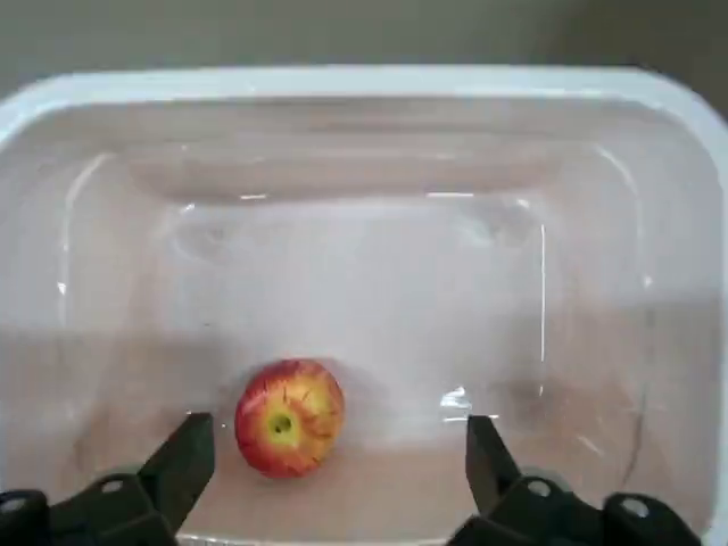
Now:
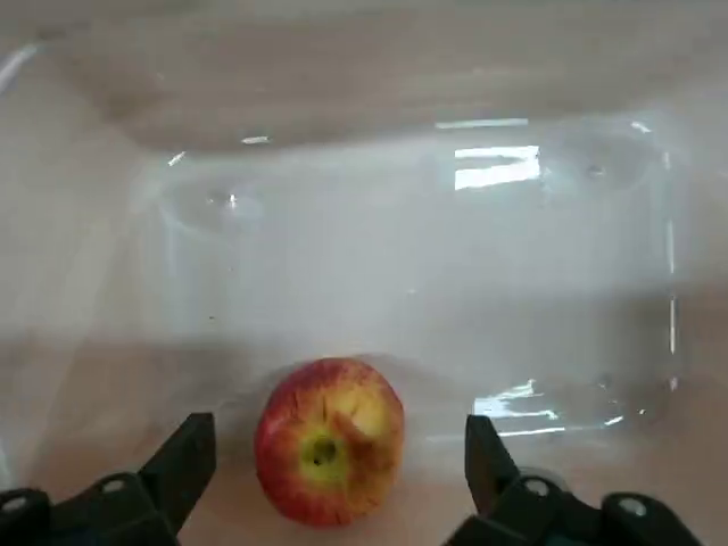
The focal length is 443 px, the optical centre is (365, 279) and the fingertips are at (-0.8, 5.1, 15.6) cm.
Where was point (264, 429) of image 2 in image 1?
[242, 407]
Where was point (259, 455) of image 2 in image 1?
[238, 425]
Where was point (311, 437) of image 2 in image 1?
[274, 414]
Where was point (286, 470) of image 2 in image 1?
[256, 436]
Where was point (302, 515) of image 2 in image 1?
[265, 468]
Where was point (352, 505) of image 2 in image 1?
[300, 461]
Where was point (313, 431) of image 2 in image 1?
[276, 410]
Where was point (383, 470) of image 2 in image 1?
[323, 438]
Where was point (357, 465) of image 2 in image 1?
[305, 434]
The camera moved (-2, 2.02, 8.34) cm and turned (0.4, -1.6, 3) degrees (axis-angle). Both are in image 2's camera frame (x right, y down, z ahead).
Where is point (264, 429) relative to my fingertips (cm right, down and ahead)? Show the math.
Same point in image 1: (242, 407)
Lens distortion: small, but the shift is too small to rely on once the turn is undone
Estimated depth ≈ 18.4 cm
Right of the camera = (x - centre x) · depth / focal length = (264 - 365) · 18.4 / 443 = -4.2 cm
Down from the camera = (y - centre y) · depth / focal length = (429 - 279) · 18.4 / 443 = 6.2 cm
Offset = (right, down, depth) - fingertips = (-4.2, 6.2, 18.4) - (-0.8, 5.1, 15.6) = (-3.4, 1.1, 2.8) cm
Would closing now pinch that exact spot? no
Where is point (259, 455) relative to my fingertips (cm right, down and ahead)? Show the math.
Same point in image 1: (238, 425)
Lens distortion: small
Without the rotation = (238, 425) rotated by (-0.4, 1.6, -3) degrees = (259, 433)
Shift in y = 433 - 455 = -22 px
Pixels from centre = 433 - 279 = 154 px
Depth = (focal length · move down - pixels from centre · move ahead) / shift = (443 · 2.02 - 154 · 8.34) / (-22) = (894.86 - 1284.36) / (-22) = -389.5 / (-22) = 17.7 cm
Right of the camera = (x - centre x) · depth / focal length = (259 - 365) · 17.7 / 443 = -4.2 cm
Down from the camera = (y - centre y) · depth / focal length = (455 - 279) · 17.7 / 443 = 7.0 cm
Offset = (right, down, depth) - fingertips = (-4.2, 7.0, 17.7) - (-0.8, 5.1, 15.6) = (-3.4, 1.9, 2.1) cm
Would closing now pinch that exact spot? no
